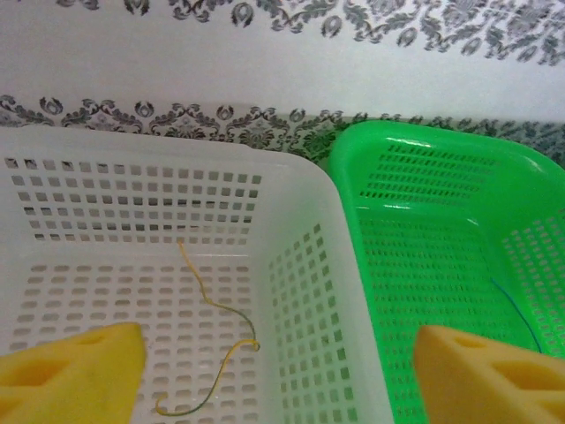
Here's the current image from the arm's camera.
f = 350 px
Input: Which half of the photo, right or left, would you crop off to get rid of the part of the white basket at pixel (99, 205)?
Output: Left.
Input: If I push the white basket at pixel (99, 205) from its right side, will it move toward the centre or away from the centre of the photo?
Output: Away from the centre.
